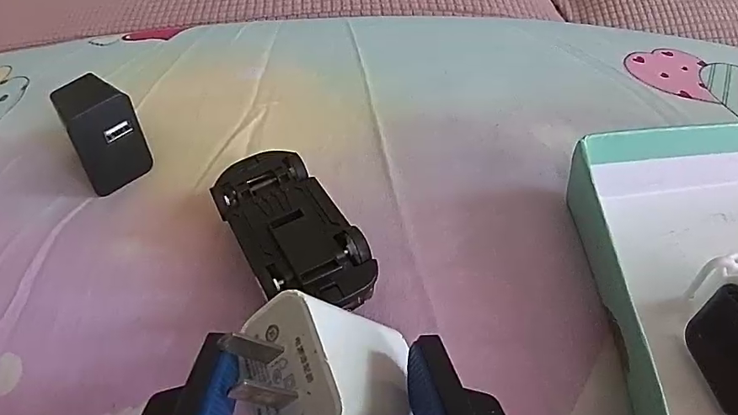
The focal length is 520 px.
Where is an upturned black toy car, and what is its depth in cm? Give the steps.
Pixel: (296, 237)
Opposite edges: (248, 262), (340, 211)
Size in the image = √((340 − 248)² + (262 − 211)²) = 105 px
True size ≈ 3.4 cm
Distance from the camera = focal length × true size / size in the image = 520 × 3.4 / 105 = 16.8 cm
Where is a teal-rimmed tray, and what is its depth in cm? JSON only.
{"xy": [591, 208], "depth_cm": 15.0}
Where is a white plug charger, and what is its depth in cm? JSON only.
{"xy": [330, 397], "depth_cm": 10.1}
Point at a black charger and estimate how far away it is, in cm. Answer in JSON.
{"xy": [103, 145], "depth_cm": 21.1}
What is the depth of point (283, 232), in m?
0.162
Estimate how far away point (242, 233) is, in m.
0.169
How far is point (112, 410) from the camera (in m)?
0.150
